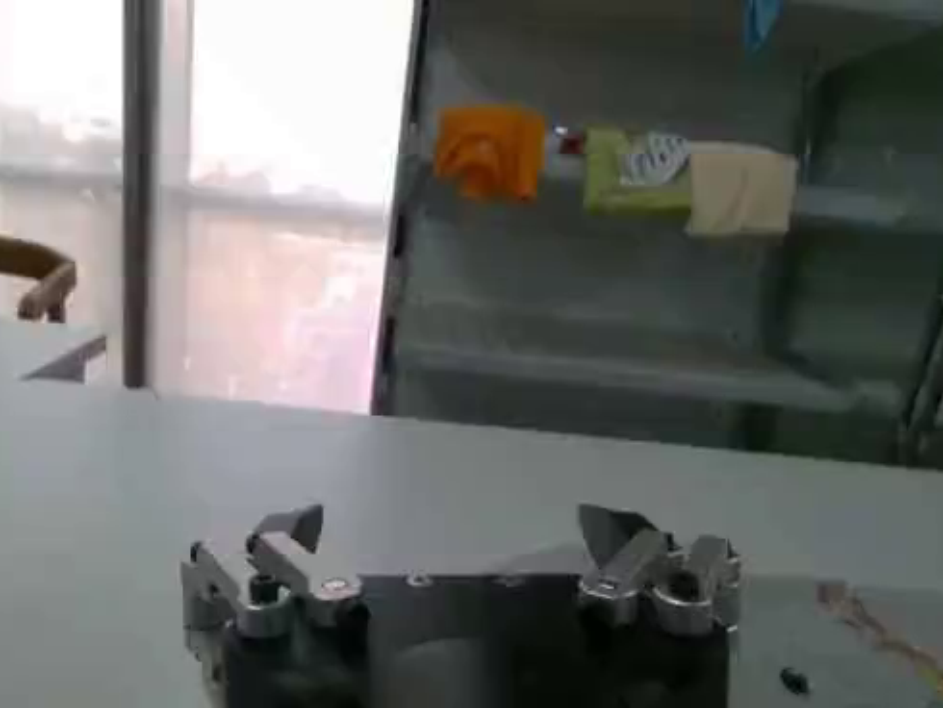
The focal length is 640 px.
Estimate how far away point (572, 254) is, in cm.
151.6
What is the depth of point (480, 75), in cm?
143.7
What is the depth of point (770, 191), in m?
1.122
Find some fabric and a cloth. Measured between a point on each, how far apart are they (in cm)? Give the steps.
Fabric: pixel (637, 179), depth ≈ 110.2 cm
Cloth: pixel (493, 135), depth ≈ 107.2 cm
Gap across the image ≈ 26.3 cm
Depth gap = 110.2 - 107.2 = 3.0 cm
Distance = sqrt(gap across the image^2 + depth gap^2) = sqrt(26.3^2 + 3.0^2) = 26.5 cm
